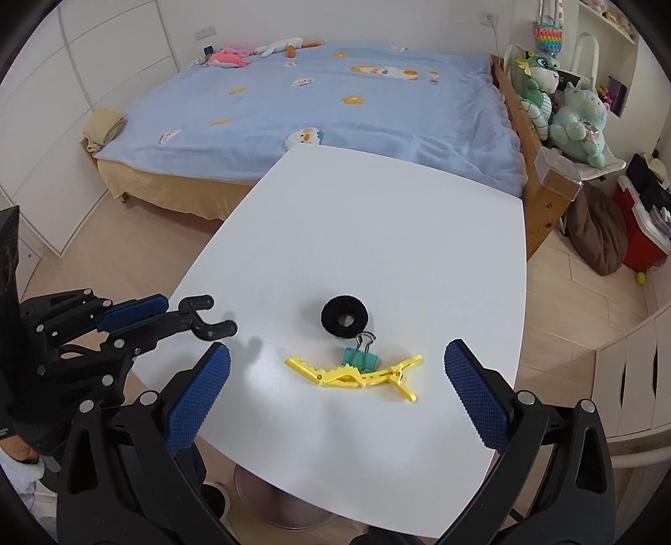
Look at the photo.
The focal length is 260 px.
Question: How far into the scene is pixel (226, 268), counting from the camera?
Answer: Around 25.4 cm.

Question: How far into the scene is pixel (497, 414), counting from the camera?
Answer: Around 6.2 cm.

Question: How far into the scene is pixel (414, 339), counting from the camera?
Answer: Around 20.0 cm.

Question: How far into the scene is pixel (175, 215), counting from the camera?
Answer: Around 103.7 cm.

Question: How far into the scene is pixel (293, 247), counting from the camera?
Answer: Around 25.9 cm.

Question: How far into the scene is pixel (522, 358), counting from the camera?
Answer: Around 59.3 cm.

